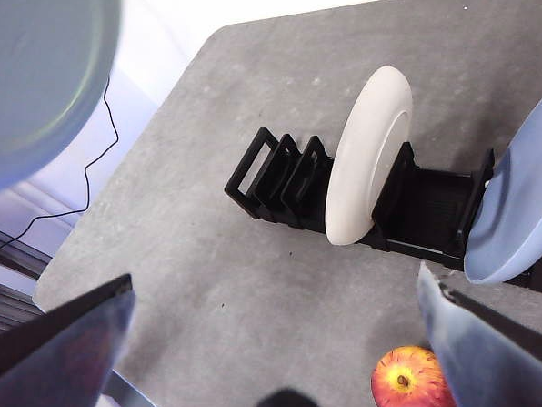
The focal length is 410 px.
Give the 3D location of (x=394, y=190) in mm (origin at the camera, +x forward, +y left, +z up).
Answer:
(483, -146, 15)

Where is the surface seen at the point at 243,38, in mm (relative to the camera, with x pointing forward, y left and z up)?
(986, 66, 393)

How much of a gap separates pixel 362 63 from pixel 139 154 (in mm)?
522

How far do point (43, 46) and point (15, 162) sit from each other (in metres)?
0.059

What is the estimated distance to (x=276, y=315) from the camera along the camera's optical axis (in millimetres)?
526

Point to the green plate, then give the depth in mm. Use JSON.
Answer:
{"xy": [38, 71], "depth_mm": 210}

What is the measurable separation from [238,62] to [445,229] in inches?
25.34

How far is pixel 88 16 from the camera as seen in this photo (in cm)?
21.4

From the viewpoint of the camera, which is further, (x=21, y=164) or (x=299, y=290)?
(x=299, y=290)

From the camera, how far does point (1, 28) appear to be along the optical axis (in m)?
0.197

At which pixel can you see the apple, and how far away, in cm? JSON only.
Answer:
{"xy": [406, 387], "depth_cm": 34.9}

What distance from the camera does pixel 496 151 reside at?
49.5 centimetres

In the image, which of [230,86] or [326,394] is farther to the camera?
[230,86]

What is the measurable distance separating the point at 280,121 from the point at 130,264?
0.370 meters

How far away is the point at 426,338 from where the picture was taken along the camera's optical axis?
42.4cm

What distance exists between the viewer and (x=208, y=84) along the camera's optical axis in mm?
951

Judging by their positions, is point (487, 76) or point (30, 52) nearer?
point (30, 52)

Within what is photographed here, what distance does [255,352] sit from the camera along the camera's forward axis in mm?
512

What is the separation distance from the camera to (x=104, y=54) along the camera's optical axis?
22.6 cm
